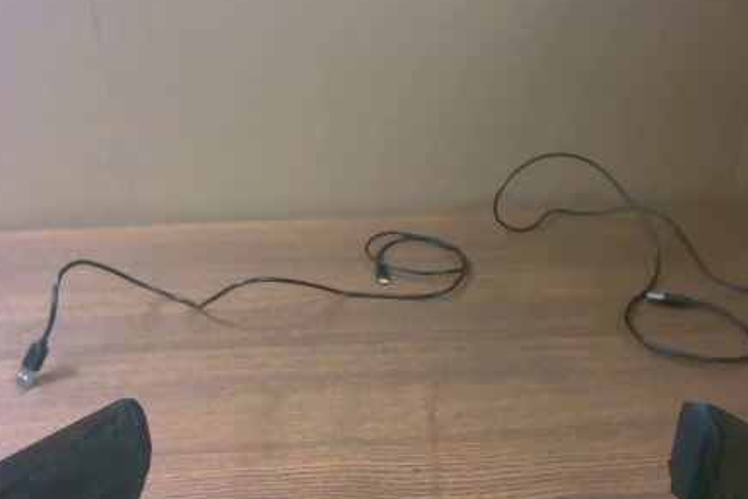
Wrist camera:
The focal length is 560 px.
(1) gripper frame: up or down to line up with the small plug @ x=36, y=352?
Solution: down
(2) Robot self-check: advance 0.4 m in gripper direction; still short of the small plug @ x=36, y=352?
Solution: no
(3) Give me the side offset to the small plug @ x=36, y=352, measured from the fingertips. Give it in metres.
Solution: 0.268 m to the left
